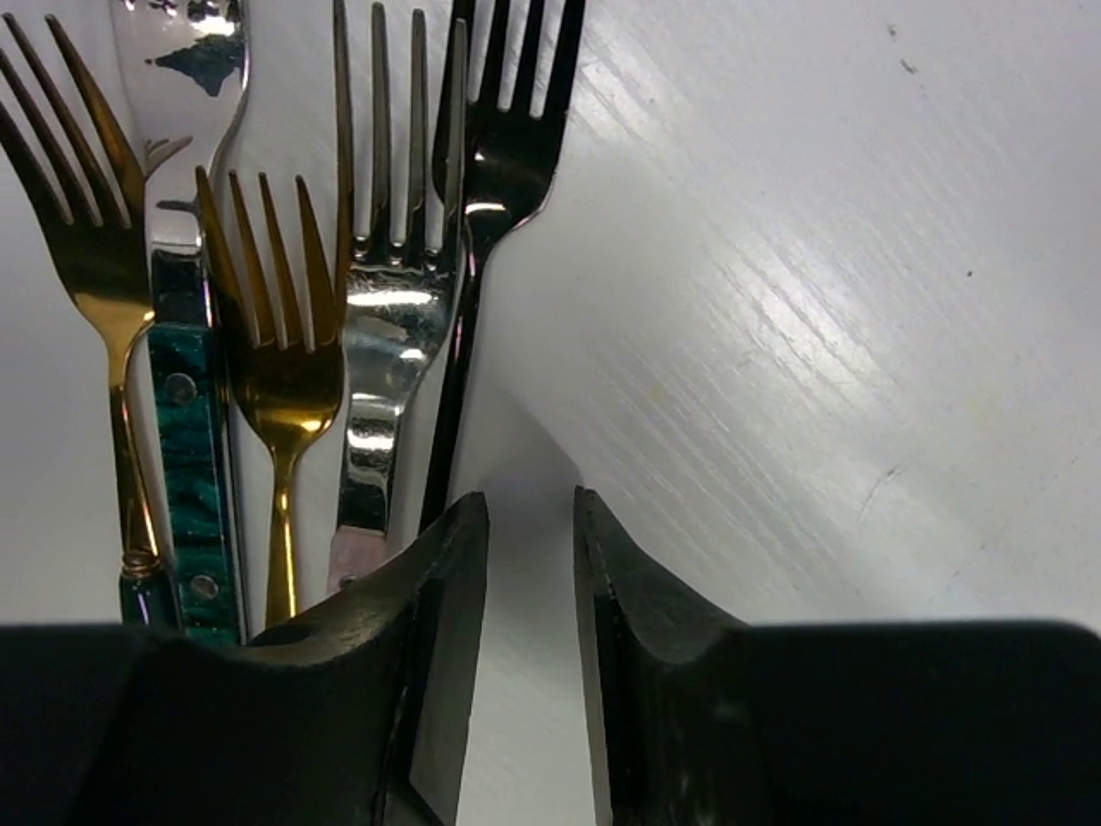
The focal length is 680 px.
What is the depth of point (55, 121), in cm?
12.0
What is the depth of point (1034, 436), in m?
0.15
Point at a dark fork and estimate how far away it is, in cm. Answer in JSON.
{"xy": [513, 147], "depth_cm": 12.5}
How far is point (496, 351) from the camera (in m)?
0.14
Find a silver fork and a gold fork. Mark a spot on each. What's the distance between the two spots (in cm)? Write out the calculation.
Silver fork: at (403, 284), depth: about 13.1 cm
Gold fork: at (288, 386), depth: about 13.7 cm
Difference in the image plane: about 3.1 cm
Depth difference = 13.7 - 13.1 = 0.6 cm
Straight-line distance = sqrt(difference in the image plane^2 + depth difference^2) = sqrt(3.1^2 + 0.6^2) = 3.2 cm
